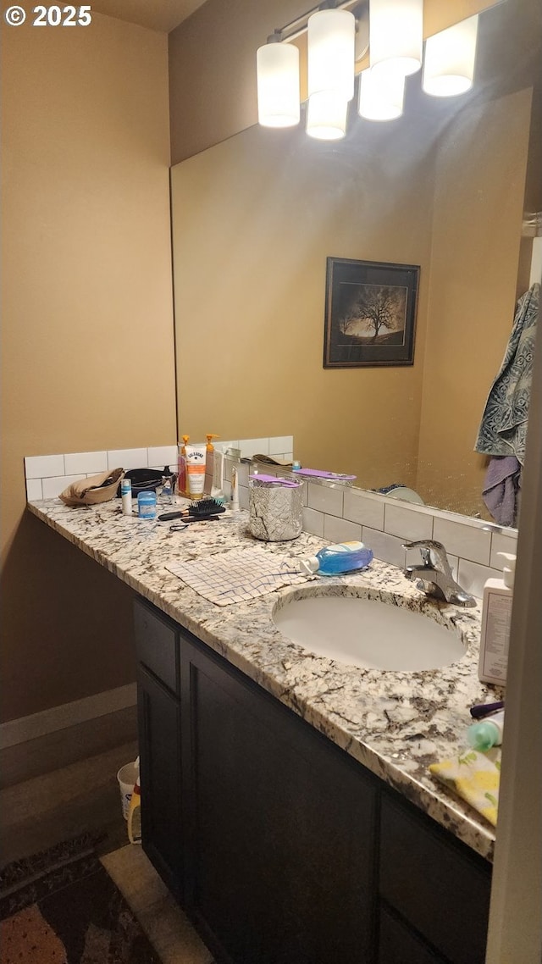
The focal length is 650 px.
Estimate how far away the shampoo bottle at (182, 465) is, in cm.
221.7
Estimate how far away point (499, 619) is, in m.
1.00
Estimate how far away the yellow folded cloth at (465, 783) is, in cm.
75.4
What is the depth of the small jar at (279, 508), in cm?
172.3
